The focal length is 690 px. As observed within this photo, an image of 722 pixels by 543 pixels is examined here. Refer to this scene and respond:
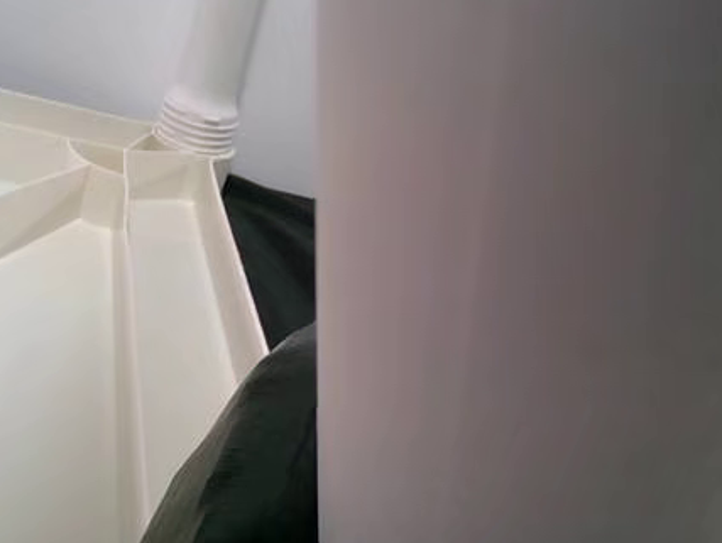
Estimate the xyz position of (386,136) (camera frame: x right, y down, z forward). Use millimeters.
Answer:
(2, -11, 56)

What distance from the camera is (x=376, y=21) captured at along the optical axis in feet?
0.18

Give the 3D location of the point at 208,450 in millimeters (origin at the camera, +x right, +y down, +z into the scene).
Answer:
(-14, 16, 64)

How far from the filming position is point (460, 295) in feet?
0.18

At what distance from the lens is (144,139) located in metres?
0.38

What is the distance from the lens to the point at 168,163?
0.38m

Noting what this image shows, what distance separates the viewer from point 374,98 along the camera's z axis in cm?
5.6

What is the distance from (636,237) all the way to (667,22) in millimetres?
15

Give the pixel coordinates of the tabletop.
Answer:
(34, 357)

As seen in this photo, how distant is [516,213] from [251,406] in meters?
0.03

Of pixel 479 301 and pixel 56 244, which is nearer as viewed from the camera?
pixel 479 301

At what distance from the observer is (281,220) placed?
427 mm

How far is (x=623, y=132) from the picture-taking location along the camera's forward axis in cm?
4.6

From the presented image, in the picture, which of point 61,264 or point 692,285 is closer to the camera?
point 692,285

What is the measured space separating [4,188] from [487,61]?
0.34 meters

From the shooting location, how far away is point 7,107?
0.35m

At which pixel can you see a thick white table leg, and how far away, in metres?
[557,256], 0.050 metres
